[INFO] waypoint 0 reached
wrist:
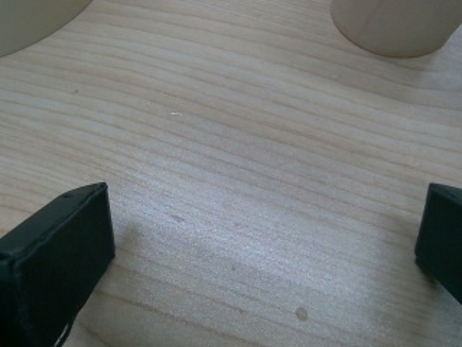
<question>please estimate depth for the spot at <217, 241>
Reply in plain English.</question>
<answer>The spot at <217, 241> appears at a camera distance of 10 cm.</answer>
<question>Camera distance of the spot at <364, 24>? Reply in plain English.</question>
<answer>The depth of the spot at <364, 24> is 13 cm.</answer>
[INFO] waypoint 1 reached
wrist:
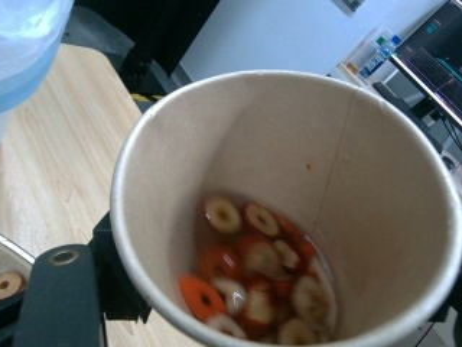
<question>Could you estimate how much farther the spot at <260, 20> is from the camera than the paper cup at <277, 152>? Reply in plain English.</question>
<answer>The camera's distance to the spot at <260, 20> is greater than its distance to the paper cup at <277, 152> by 140 cm.</answer>
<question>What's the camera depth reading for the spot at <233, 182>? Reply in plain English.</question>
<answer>From where the picture was taken, the spot at <233, 182> is about 13 cm away.</answer>
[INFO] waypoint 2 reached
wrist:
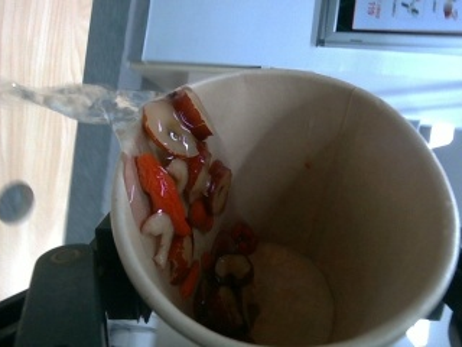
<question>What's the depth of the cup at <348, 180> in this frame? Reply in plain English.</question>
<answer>Relative to the camera, the cup at <348, 180> sits at a depth of 11 cm.</answer>
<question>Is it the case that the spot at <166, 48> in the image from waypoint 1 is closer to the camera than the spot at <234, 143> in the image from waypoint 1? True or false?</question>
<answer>False.</answer>
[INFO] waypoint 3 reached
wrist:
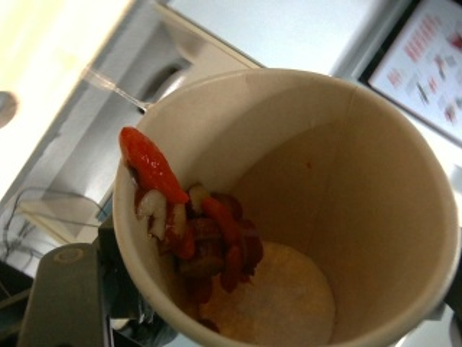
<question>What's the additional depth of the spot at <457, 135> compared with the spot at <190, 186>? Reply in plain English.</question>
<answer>The spot at <457, 135> sits deeper in the scene than the spot at <190, 186>, by 122 cm.</answer>
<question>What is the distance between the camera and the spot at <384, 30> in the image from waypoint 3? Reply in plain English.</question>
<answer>The z-distance from the camera to the spot at <384, 30> in the image from waypoint 3 is 137 cm.</answer>
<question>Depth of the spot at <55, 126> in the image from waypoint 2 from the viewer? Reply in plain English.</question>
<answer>The distance from the camera to the spot at <55, 126> in the image from waypoint 2 is 41 cm.</answer>
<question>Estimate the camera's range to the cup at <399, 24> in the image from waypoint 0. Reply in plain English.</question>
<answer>Relative to the camera, the cup at <399, 24> in the image from waypoint 0 sits at a depth of 12 cm.</answer>
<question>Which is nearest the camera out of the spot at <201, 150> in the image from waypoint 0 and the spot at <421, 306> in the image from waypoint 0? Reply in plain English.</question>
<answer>The spot at <201, 150> in the image from waypoint 0 and the spot at <421, 306> in the image from waypoint 0 differ in depth, and the closer of them is the spot at <421, 306> in the image from waypoint 0.</answer>
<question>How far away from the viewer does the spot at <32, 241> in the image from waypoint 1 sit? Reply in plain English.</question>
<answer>The distance between the lens and the spot at <32, 241> in the image from waypoint 1 is 33 cm.</answer>
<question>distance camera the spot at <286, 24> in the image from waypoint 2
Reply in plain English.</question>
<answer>The spot at <286, 24> in the image from waypoint 2 lies at roughly 140 cm from the camera.</answer>
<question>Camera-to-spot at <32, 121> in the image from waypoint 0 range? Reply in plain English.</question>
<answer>The spot at <32, 121> in the image from waypoint 0 lies at roughly 12 cm from the camera.</answer>
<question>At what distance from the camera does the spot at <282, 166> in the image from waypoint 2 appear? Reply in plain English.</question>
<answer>Along the camera's viewing axis, the spot at <282, 166> in the image from waypoint 2 is 13 cm out.</answer>
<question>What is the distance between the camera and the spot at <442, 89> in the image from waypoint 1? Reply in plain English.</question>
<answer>The distance from the camera to the spot at <442, 89> in the image from waypoint 1 comes out to 145 cm.</answer>
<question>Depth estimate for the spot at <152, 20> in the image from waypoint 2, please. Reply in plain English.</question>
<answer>The spot at <152, 20> in the image from waypoint 2 has a depth from the camera of 155 cm.</answer>
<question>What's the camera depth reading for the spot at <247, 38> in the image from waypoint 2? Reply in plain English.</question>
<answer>As far as I can tell, the spot at <247, 38> in the image from waypoint 2 is 144 cm from the camera.</answer>
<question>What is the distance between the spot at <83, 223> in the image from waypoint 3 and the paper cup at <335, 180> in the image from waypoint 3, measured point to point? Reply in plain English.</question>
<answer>A string stretched from the spot at <83, 223> in the image from waypoint 3 to the paper cup at <335, 180> in the image from waypoint 3 would measure 156 cm.</answer>
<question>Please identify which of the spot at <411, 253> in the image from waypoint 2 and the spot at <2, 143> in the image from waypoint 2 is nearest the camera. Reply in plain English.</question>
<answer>For the spot at <411, 253> in the image from waypoint 2 versus the spot at <2, 143> in the image from waypoint 2, closer to the camera is the spot at <411, 253> in the image from waypoint 2.</answer>
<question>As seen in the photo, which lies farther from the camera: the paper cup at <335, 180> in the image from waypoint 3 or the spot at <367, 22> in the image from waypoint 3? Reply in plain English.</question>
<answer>Given the paper cup at <335, 180> in the image from waypoint 3 and the spot at <367, 22> in the image from waypoint 3, the farther one from the lens is the spot at <367, 22> in the image from waypoint 3.</answer>
